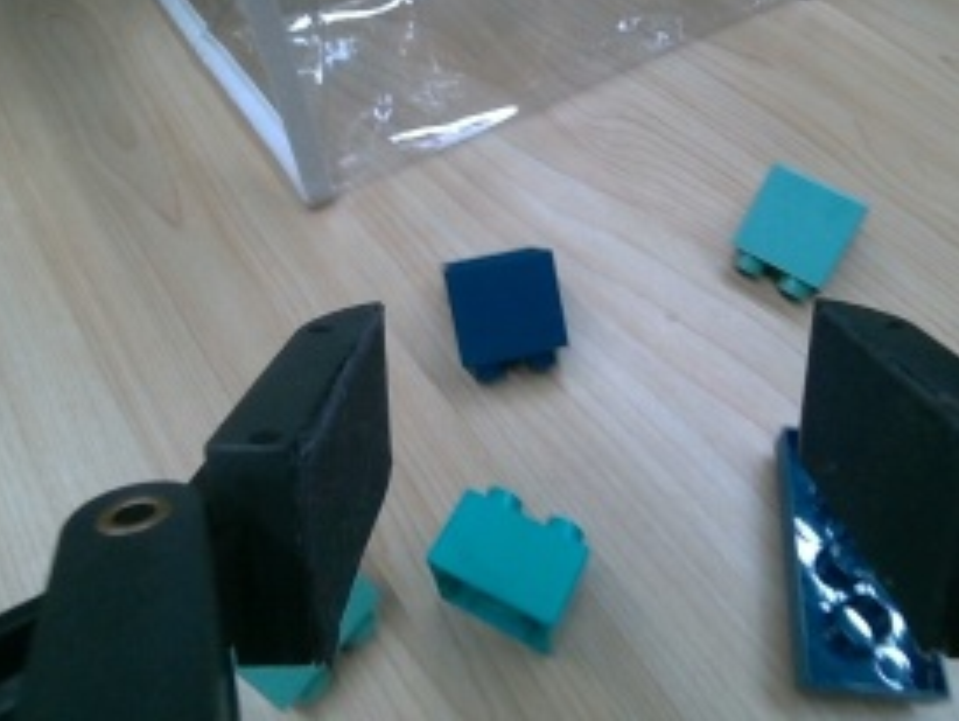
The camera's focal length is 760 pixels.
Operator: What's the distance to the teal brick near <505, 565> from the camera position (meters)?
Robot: 0.165
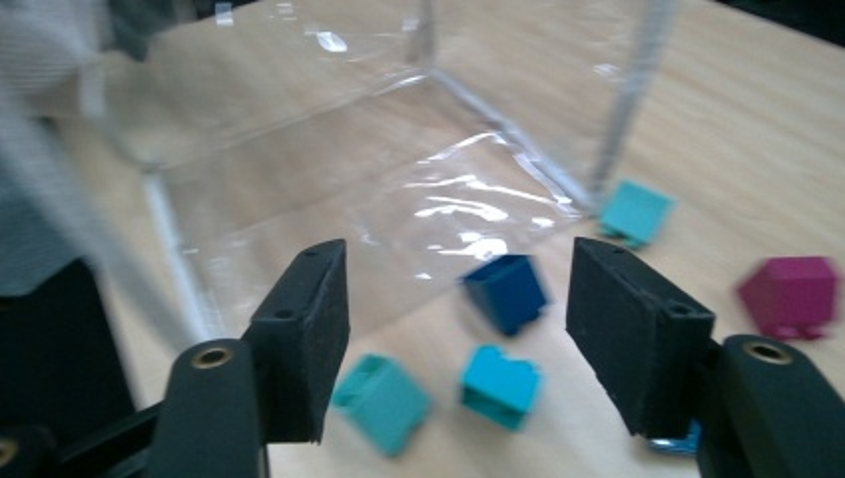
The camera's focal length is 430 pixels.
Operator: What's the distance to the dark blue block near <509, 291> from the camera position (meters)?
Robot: 0.218
